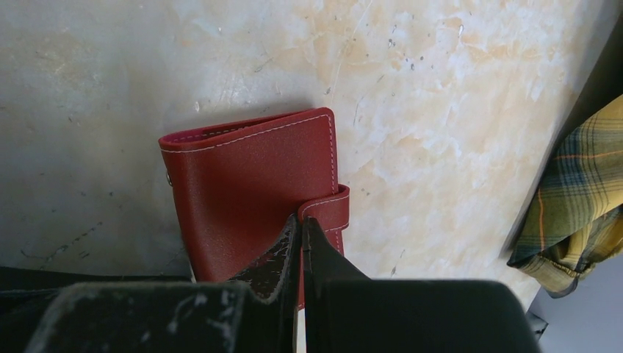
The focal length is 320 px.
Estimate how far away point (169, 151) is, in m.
0.120
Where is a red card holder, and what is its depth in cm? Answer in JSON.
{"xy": [252, 168], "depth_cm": 13.5}
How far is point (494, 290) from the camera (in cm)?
3.4
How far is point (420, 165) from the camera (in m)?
0.206
